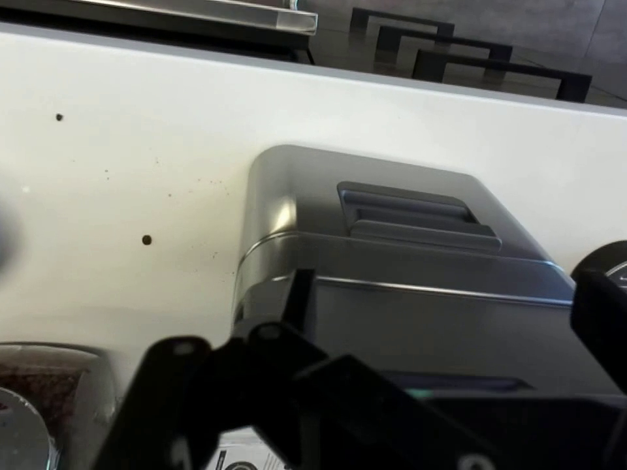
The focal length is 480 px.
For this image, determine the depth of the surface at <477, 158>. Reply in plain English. The camera is 460 millimeters from the surface at <477, 158>.
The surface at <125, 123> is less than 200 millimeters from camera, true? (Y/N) N
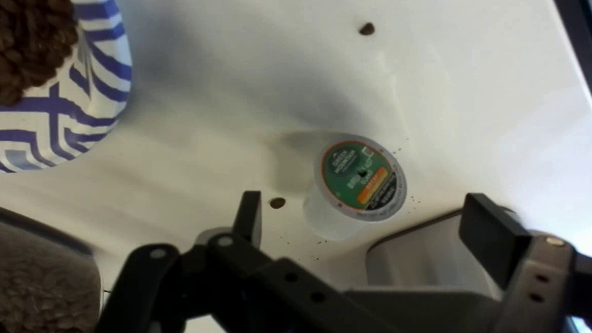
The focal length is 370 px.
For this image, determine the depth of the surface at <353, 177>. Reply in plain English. The camera is 182 millimeters from the surface at <353, 177>.
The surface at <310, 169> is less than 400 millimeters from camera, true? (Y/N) Y
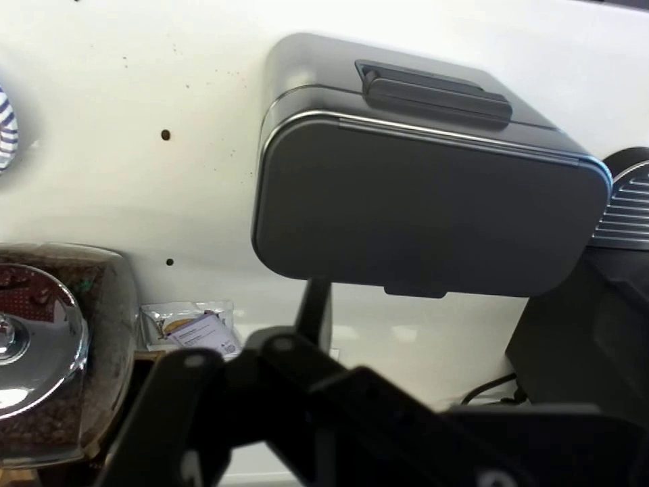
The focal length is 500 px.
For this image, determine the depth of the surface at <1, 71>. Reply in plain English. The camera is 462 millimeters from the surface at <1, 71>.
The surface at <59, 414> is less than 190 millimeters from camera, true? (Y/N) N
